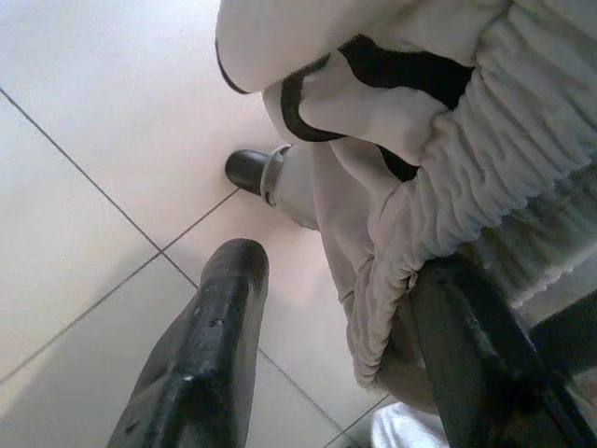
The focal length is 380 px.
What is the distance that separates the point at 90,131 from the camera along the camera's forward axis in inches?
22.25

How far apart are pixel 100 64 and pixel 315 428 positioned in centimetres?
74.2

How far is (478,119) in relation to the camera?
0.068 metres

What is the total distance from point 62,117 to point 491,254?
636 millimetres

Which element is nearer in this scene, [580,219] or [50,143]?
[580,219]

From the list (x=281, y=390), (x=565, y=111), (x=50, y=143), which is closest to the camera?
(x=565, y=111)

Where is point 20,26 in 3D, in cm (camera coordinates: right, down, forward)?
(-38.5, -27.5, 52.3)

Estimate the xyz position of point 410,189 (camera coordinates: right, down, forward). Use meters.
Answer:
(0.025, -0.008, 0.084)

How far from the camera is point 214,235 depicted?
2.079 feet

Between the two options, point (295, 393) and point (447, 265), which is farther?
point (295, 393)

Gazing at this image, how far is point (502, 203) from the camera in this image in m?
0.070

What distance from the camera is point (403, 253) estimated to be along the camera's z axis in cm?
8.4

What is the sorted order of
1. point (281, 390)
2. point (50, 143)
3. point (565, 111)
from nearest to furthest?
point (565, 111), point (50, 143), point (281, 390)

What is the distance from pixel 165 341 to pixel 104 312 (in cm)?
64.3

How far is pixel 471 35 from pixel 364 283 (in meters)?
0.064

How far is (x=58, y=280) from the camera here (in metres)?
0.596

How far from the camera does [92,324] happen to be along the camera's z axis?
24.49 inches

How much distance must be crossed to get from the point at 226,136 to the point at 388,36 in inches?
21.74

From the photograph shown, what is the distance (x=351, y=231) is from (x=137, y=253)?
0.566m

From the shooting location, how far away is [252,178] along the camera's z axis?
0.571 meters

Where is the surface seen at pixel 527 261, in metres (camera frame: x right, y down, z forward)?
(0.046, 0.007, 0.076)

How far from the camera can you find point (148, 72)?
1.847ft

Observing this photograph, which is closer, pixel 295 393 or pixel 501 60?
pixel 501 60
